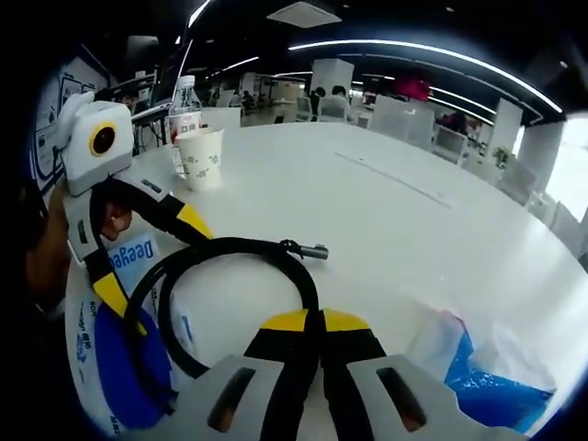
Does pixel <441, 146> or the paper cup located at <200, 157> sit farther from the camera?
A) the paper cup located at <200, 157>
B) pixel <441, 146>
B
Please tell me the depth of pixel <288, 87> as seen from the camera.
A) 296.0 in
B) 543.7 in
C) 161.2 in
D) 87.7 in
C
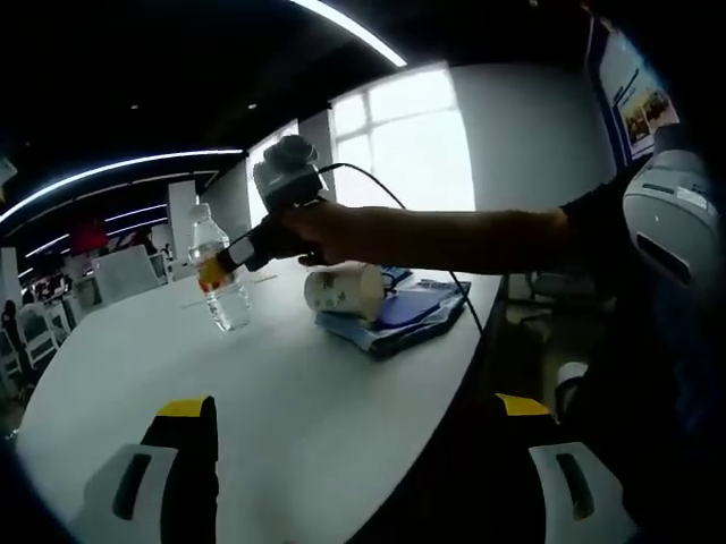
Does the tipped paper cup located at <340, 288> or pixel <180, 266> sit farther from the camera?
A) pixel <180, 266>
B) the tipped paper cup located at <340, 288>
A
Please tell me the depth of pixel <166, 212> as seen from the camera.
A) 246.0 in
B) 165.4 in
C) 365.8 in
B
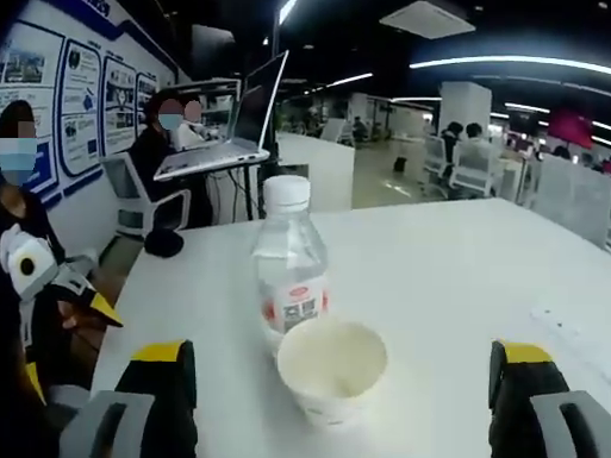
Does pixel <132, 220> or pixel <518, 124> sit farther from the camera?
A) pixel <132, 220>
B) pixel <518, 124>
B
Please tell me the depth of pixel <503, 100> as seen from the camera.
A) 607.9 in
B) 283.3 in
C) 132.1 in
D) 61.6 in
C
